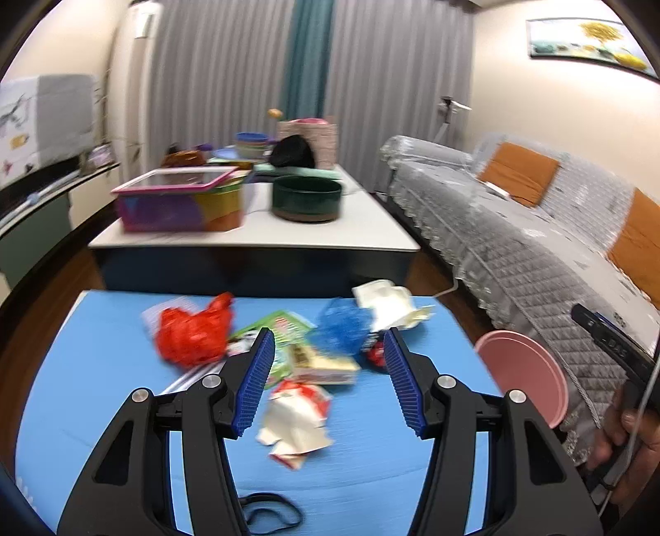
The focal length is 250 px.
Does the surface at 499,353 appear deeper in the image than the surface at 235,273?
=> Yep.
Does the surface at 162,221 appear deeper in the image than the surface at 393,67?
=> Nope.
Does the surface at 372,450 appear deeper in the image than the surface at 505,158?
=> Nope.
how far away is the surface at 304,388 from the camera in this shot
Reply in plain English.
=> The distance between the lens and the surface at 304,388 is 246 mm.
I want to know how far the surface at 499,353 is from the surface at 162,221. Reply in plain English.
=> Between the surface at 499,353 and the surface at 162,221, the distance is 709 mm.
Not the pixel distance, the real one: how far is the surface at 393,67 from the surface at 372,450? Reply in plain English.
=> Taking depth into account, the surface at 393,67 and the surface at 372,450 are 2445 mm apart.
